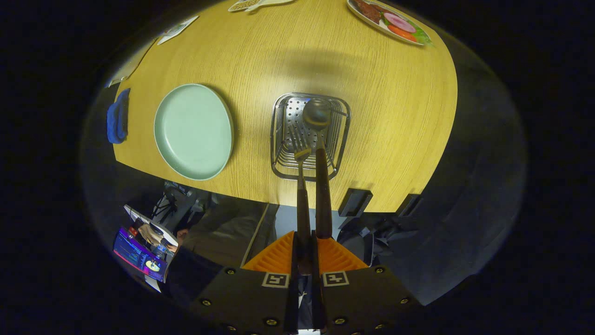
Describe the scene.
A wide, fisheye view looks down on a light wooden table with a pale green plate, a metal rack or basket holding utensils, and a plate of food near the far edge. A blue cloth lies at the left side, and a lit screen is visible below the table. The gripper, with orange parts and black-and-white markers, reaches in from the bottom.
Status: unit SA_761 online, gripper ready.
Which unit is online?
The unit online is SA_761.
The wooden table seen at <381, 116>: more than 10 cm from the lens or not? (Y/N)
Y
How much farther away does the spot at <246, 246> sit than the spot at <380, 166> (centimeters)?
10.0 cm
is the spot at <249, 269> closer than 14 cm to the camera
(Y/N)
Y
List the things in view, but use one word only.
Tableware
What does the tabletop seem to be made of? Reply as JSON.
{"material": "wood"}
What's the depth of the spot at <240, 124> in this frame (centimeters)?
23.8 cm
